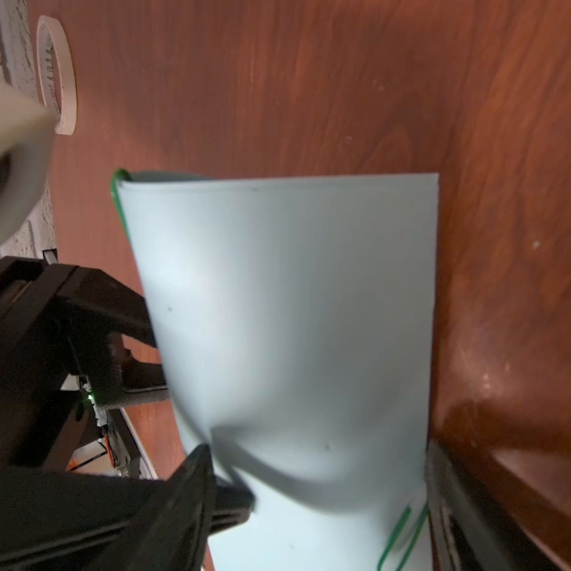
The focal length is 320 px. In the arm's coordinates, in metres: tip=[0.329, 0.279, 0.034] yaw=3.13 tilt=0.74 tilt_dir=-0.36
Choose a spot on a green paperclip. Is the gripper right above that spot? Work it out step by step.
Green paperclip: at (397, 532)
Going straight down, the gripper lands at: (370, 420)
Gap right in the picture ≈ 0.015 m
Gap up in the picture ≈ -0.031 m
Picture right, in the arm's axes = (cos(yaw), sin(yaw)) = (cos(3.13), sin(3.13)) = (-1.000, 0.012)
Picture up, in the arm's axes = (-sin(yaw), cos(yaw)) = (-0.012, -1.000)
Move = gap right * picture right + gap up * picture up = 0.015 * (-1.000, 0.012) + (-0.031) * (-0.012, -1.000) = (-0.015, 0.031) m
Goal = tip + move = (0.329, 0.279) + (-0.015, 0.031) = (0.314, 0.310) m
Length of the move = sqrt((-0.015)^2 + 0.031^2) = 0.034 m
Lined up (within 0.02 m)? 0.034 >= 0.02, so no
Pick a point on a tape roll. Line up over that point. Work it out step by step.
Tape roll: at (57, 50)
Going straight down, the gripper lands at: (370, 420)
Gap right in the picture ≈ -0.304 m
Gap up in the picture ≈ 0.181 m
Picture right, in the arm's axes = (cos(yaw), sin(yaw)) = (cos(3.13), sin(3.13)) = (-1.000, 0.012)
Picture up, in the arm's axes = (-sin(yaw), cos(yaw)) = (-0.012, -1.000)
Move = gap right * picture right + gap up * picture up = -0.304 * (-1.000, 0.012) + 0.181 * (-0.012, -1.000) = (0.302, -0.185) m
Goal = tip + move = (0.329, 0.279) + (0.302, -0.185) = (0.631, 0.094) m
Length of the move = sqrt(0.302^2 + (-0.185)^2) = 0.354 m
Lined up before the move (within 0.02 m)? 0.354 >= 0.02, so no
